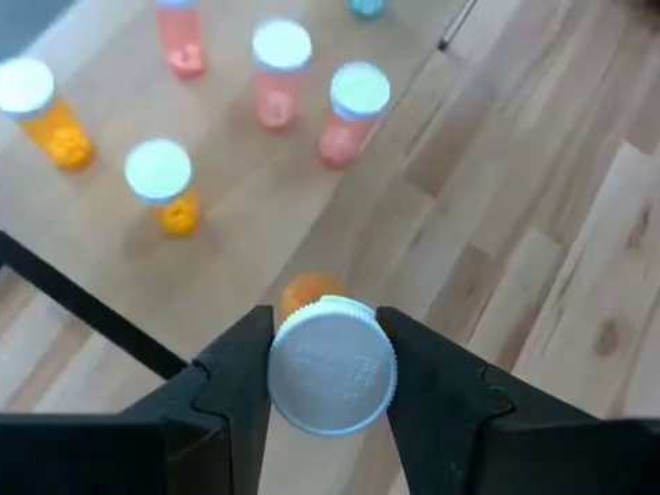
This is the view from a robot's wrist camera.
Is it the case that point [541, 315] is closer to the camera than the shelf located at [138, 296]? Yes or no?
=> no
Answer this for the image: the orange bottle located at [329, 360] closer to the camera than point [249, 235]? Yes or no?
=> yes
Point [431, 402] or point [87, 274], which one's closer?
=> Point [431, 402] is the nearer one.
